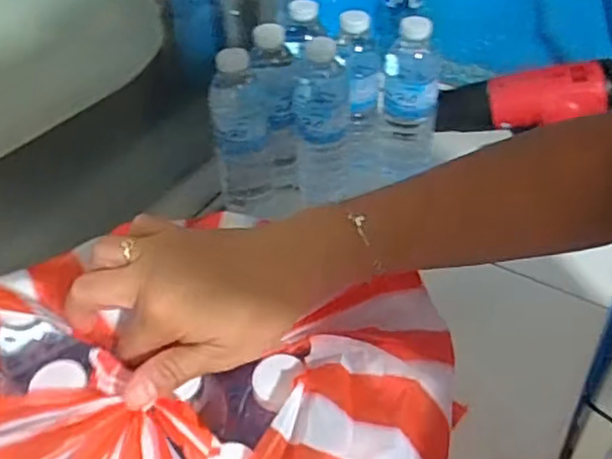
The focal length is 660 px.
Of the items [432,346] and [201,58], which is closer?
[432,346]

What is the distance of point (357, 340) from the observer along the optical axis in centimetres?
38.4

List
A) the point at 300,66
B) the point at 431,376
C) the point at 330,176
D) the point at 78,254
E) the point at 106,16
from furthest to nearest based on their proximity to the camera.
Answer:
the point at 330,176 > the point at 300,66 > the point at 106,16 > the point at 78,254 > the point at 431,376

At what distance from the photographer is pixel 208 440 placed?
13.20 inches

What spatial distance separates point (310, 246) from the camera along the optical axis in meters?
0.369

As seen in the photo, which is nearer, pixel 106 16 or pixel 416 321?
pixel 416 321

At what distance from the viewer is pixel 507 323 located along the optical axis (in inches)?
27.11

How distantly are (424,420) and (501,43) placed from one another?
0.640 meters

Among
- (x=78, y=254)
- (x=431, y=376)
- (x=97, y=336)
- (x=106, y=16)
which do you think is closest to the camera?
(x=431, y=376)

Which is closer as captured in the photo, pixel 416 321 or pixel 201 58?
pixel 416 321

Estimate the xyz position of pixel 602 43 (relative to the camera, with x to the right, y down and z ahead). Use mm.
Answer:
(361, -227, 789)

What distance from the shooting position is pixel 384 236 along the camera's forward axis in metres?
0.369

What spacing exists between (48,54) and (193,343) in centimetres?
29.3

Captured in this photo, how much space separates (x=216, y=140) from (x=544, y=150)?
38.3cm

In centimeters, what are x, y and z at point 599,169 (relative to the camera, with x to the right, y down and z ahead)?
(16.3, -3.4, 36.7)

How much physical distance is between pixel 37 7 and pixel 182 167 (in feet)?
1.157

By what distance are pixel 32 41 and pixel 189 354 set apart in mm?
296

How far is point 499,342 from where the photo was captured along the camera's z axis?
0.673 metres

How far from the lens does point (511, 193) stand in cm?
37.9

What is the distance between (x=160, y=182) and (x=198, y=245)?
18.35 inches

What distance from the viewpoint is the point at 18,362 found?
483 millimetres

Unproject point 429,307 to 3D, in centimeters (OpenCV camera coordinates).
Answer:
(7.6, 4.8, 41.5)

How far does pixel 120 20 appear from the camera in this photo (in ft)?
1.799
